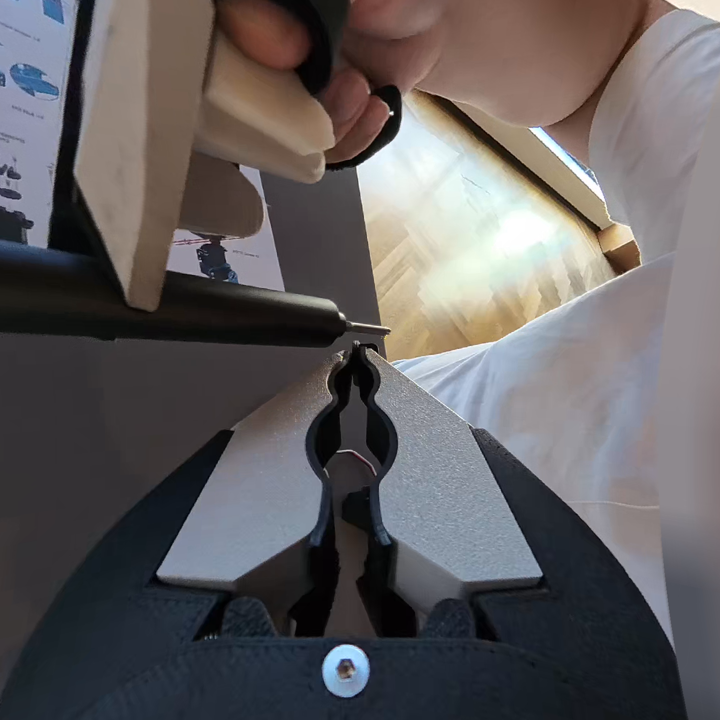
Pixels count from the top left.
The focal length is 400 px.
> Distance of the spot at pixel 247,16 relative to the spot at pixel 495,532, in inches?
about 4.8 in
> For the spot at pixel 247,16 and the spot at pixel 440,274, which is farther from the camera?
the spot at pixel 440,274
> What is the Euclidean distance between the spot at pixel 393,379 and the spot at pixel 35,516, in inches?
about 7.6 in
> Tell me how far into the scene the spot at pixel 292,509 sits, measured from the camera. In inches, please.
about 2.9 in
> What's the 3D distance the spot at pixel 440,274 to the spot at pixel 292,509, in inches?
about 104.8 in
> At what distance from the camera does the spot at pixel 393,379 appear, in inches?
about 4.5 in
